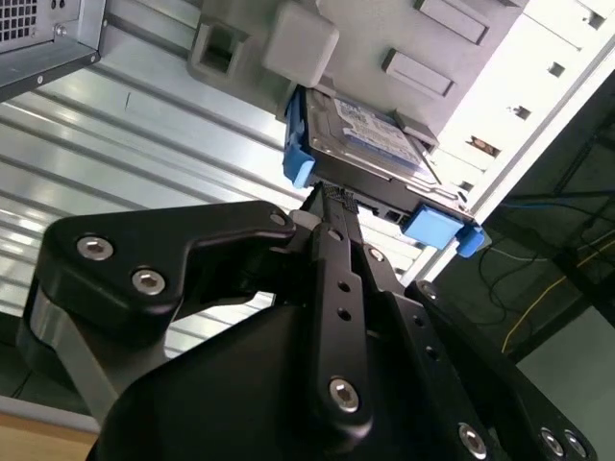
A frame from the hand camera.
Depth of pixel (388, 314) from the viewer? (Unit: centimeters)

9.6 cm, roughly.

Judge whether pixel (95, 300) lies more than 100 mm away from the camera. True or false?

False.

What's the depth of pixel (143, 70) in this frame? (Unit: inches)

It's roughly 12.2 in from the lens.

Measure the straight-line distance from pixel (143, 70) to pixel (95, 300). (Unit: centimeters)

About 29.9 cm.

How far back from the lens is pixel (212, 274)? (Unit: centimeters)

Pixel (212, 274) sits about 9.9 cm away.

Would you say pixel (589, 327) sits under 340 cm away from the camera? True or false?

True.

